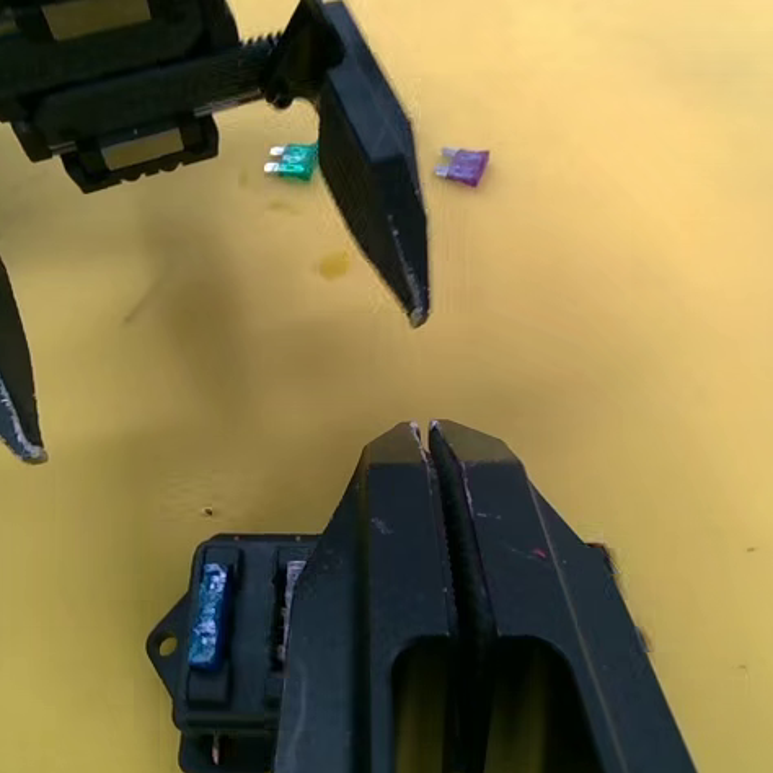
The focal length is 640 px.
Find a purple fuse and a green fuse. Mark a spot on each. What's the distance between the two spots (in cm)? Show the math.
Purple fuse: at (462, 163), depth: about 23.6 cm
Green fuse: at (291, 160), depth: about 23.1 cm
Difference across the image: about 6.3 cm
Depth difference = 23.6 - 23.1 = 0.5 cm
Straight-line distance = sqrt(difference across the image^2 + depth difference^2) = sqrt(6.3^2 + 0.5^2) = 6.3 cm
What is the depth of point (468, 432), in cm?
9.2
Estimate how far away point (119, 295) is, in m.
0.195
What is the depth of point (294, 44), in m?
0.139
